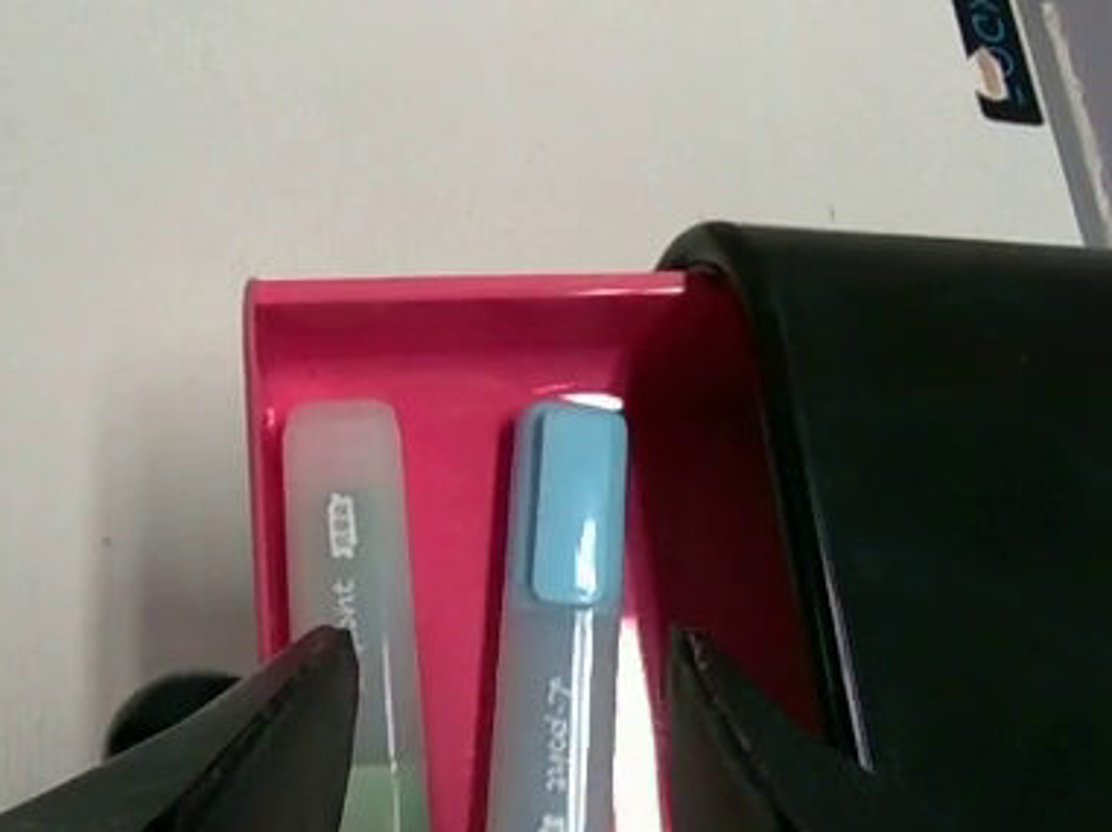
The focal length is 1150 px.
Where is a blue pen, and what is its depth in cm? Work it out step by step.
Location: (550, 754)
Edge pixels: (498, 700), (612, 708)
Apparent span = √((612 − 498)² + (708 − 700)²) = 114 px
Actual span ≈ 2.1 cm
Distance = focal length × actual span / apparent span = 1150 × 2.1 / 114 = 21.2 cm
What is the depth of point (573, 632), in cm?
21.7
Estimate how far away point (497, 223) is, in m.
0.415
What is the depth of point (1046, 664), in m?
0.199
